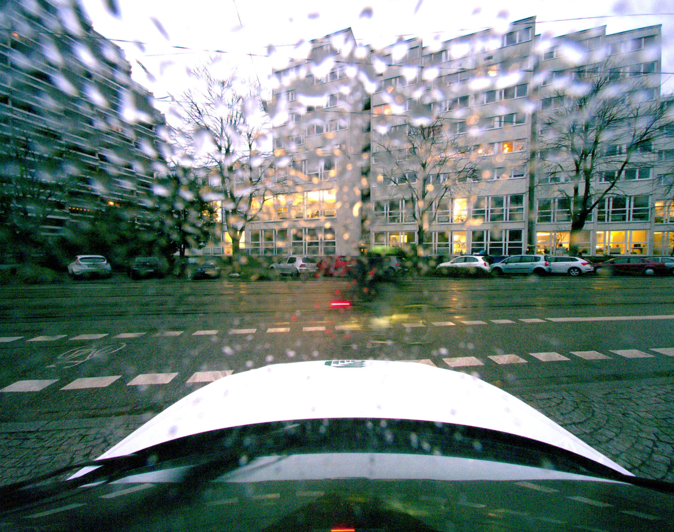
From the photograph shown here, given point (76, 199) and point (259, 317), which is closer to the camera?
point (259, 317)

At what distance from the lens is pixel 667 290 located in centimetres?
1012

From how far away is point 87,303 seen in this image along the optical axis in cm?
774

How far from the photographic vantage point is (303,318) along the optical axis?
237 inches

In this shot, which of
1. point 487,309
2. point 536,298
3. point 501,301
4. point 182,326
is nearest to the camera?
point 182,326

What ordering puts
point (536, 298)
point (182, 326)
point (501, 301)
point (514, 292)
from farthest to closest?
point (514, 292)
point (536, 298)
point (501, 301)
point (182, 326)

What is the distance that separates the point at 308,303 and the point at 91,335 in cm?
474

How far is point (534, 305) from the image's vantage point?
7248 mm

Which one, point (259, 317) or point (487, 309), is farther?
point (487, 309)

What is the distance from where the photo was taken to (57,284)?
13.3 metres

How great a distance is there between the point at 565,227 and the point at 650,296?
25183 millimetres

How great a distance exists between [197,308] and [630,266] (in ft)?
96.5

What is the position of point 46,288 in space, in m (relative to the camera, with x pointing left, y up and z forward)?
(13.51, -1.07, 11.54)

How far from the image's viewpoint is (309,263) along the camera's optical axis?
54.5 ft

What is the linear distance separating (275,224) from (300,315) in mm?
22722

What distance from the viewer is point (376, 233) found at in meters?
32.7

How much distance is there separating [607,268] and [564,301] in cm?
1828

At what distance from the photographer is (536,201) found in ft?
96.8

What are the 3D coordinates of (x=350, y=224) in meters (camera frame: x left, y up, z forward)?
(-0.99, 4.40, 28.12)

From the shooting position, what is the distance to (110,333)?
197 inches

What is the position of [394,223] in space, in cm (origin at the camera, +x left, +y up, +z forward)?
(-624, 487, 3011)

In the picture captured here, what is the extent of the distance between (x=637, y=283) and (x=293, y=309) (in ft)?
57.4
